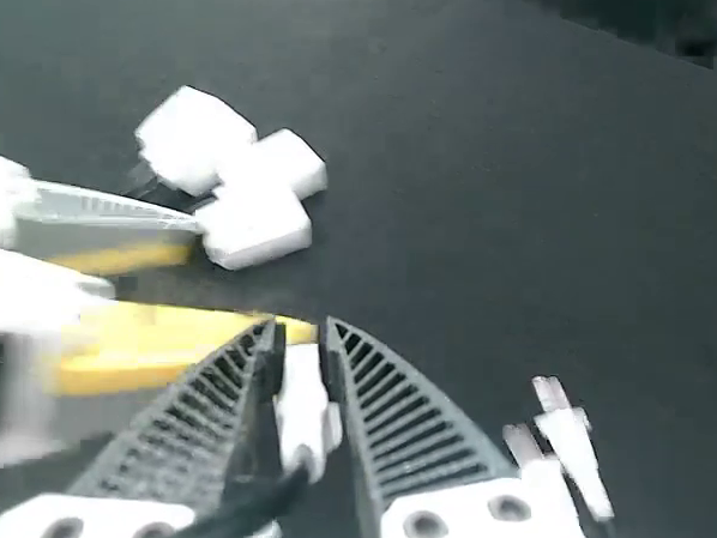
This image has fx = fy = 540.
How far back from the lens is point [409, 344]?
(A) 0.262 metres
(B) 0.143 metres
(A) 0.262 metres
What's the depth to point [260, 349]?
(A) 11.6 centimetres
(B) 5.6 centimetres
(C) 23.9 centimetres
(A) 11.6 centimetres
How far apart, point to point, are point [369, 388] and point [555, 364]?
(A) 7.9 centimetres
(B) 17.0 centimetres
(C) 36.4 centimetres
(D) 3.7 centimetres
(B) 17.0 centimetres
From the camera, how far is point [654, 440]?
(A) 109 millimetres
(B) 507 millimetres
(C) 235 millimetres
(C) 235 millimetres
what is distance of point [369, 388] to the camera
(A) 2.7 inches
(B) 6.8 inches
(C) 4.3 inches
(C) 4.3 inches
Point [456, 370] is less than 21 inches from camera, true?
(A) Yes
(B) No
(A) Yes
